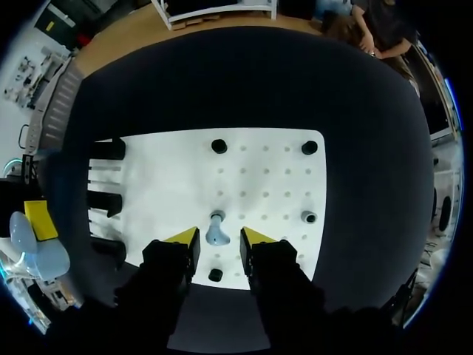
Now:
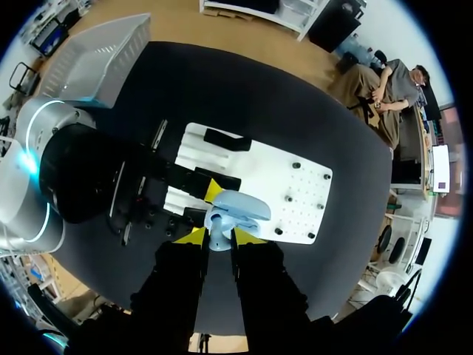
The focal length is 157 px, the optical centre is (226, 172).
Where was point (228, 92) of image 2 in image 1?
[125, 91]
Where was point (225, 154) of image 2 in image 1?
[117, 165]
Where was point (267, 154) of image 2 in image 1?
[164, 145]
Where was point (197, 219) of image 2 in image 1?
[99, 251]
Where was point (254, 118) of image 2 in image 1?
[150, 104]
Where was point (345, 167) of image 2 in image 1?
[351, 120]
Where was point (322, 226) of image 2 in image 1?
[328, 250]
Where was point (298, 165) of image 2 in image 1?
[221, 144]
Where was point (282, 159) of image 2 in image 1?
[193, 144]
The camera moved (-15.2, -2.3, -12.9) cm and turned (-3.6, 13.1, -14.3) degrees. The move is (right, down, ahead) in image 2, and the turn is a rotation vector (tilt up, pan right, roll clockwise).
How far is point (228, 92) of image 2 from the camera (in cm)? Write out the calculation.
In image 1: (125, 91)
Lens distortion: too large to triangulate
Depth by eye ≈ 25.8 cm
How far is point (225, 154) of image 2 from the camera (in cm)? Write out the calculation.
In image 1: (117, 165)
Lens distortion: too large to triangulate
Depth by eye ≈ 24.9 cm
